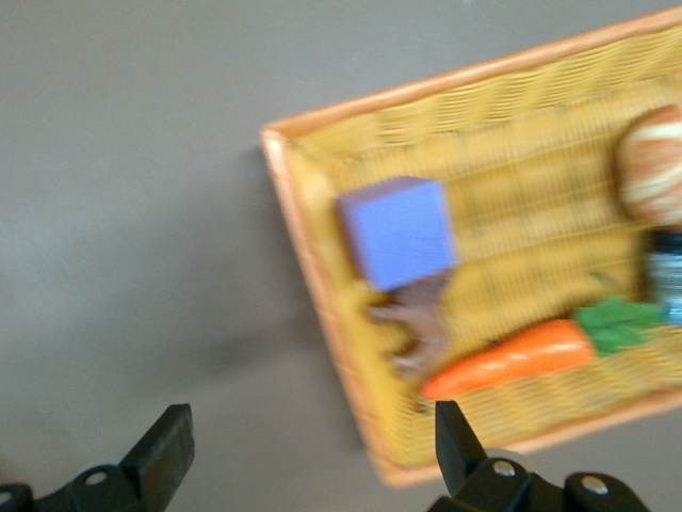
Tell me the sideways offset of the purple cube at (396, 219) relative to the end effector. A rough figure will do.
Right 5cm.
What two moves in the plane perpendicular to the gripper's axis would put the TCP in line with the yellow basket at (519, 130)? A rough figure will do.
Right 16cm, then up 14cm.
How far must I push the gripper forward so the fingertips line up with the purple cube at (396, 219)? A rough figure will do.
12cm.
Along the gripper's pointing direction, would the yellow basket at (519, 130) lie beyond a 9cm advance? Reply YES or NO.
YES.
